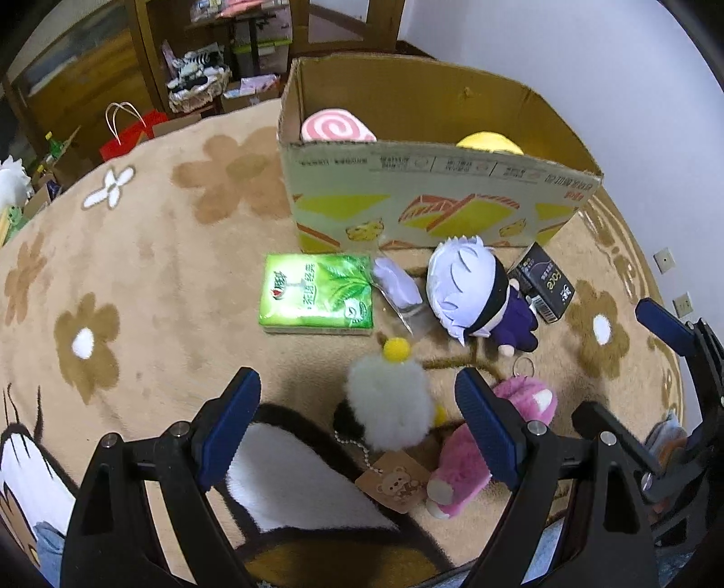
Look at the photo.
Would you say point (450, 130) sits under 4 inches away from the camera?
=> no
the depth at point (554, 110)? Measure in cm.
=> 17.1 centimetres from the camera.
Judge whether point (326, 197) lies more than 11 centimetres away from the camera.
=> yes
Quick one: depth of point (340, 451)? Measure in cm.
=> Point (340, 451) sits about 16.3 centimetres away.
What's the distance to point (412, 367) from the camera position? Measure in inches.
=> 6.1 inches.
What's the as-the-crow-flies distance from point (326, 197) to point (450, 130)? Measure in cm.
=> Estimated: 19.6 centimetres.
